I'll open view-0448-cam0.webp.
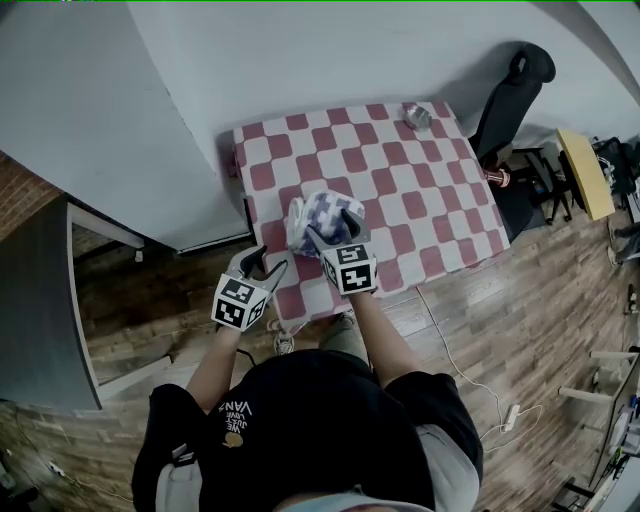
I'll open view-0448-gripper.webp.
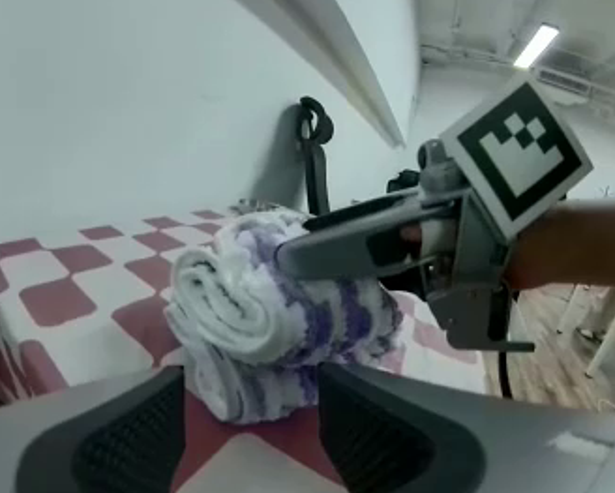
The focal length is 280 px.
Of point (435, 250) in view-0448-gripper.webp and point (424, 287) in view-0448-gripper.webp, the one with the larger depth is point (424, 287) in view-0448-gripper.webp.
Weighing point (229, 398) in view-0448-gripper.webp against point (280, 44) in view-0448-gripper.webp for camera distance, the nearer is point (229, 398) in view-0448-gripper.webp.
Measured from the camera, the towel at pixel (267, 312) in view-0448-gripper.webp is 0.17m away.
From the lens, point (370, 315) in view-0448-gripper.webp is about 0.20m away.
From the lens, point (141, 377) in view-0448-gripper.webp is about 0.06m away.
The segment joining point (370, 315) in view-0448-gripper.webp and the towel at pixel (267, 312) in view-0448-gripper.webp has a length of 0.08m.
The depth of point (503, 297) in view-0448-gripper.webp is 0.16m.
